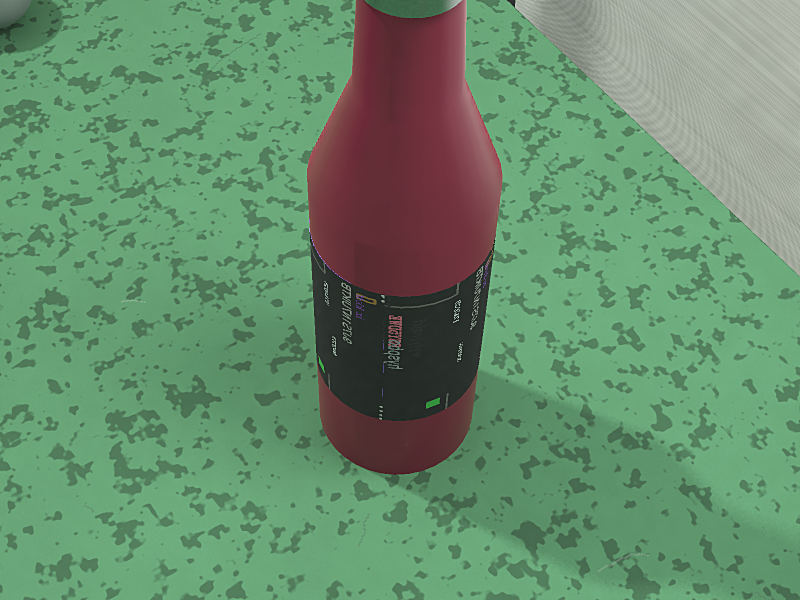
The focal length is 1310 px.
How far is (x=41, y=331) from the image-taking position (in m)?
0.529

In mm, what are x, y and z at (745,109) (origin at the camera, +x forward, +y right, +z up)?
(1013, 268, 148)

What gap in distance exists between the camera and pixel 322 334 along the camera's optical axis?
446 mm

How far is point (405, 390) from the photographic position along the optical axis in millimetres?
445

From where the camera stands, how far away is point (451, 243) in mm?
385

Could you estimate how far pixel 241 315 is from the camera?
21.09 inches

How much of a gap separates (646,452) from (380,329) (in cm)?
14.1

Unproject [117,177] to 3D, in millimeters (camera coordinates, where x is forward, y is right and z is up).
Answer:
(578, -125, 54)

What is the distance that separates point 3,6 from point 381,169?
31.4 cm

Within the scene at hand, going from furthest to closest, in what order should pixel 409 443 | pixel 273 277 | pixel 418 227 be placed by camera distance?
1. pixel 273 277
2. pixel 409 443
3. pixel 418 227

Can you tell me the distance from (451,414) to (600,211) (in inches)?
5.74

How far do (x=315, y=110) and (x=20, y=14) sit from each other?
0.490ft

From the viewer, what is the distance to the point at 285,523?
48.2cm

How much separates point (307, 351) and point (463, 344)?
4.16 inches

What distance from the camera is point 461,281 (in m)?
0.405

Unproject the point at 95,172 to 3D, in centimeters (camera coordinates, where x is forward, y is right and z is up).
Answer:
(57.9, -13.5, 5.7)

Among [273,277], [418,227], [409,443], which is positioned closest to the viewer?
[418,227]

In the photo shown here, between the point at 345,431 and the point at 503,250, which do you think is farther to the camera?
the point at 503,250

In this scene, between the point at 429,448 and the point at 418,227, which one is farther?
the point at 429,448

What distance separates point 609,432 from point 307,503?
0.394ft

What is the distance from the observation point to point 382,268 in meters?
0.391

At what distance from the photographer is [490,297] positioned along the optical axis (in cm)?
54.4
